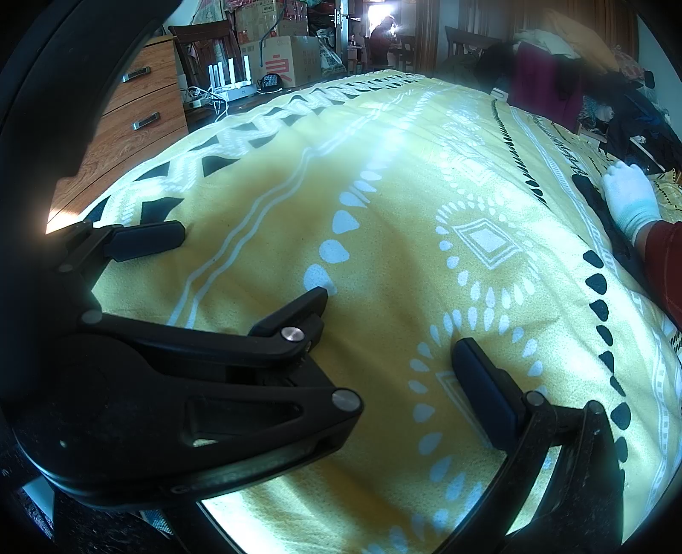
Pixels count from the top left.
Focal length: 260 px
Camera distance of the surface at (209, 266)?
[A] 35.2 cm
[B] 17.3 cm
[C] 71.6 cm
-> B
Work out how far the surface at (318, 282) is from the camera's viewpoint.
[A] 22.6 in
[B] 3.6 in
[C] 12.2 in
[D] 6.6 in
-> D
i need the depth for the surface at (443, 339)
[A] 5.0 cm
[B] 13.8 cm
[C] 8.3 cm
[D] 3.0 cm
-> B
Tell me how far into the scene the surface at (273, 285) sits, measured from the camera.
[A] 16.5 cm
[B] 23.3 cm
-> A
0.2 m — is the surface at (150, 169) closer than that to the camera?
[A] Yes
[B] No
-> B
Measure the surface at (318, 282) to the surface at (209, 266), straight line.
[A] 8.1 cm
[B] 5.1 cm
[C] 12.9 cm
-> A
